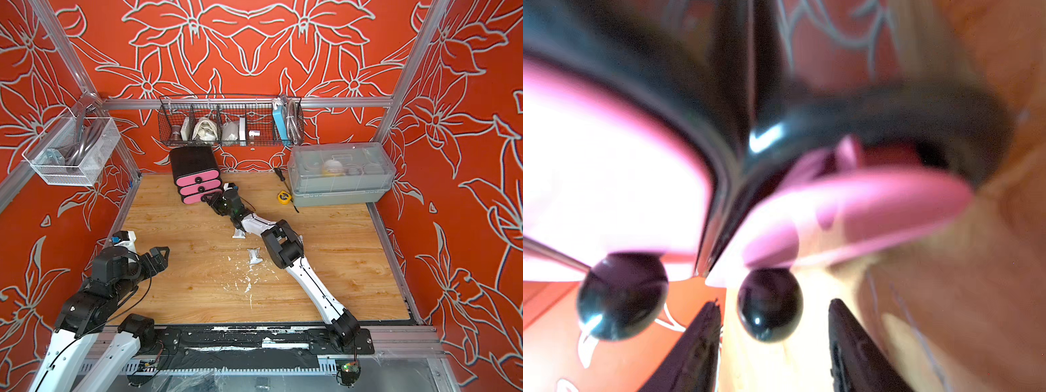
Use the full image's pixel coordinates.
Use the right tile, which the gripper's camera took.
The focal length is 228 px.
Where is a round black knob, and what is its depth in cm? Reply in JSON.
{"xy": [769, 304], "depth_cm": 8.0}
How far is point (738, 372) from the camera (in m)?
0.28
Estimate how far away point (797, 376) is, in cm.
13.9
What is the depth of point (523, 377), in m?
0.38
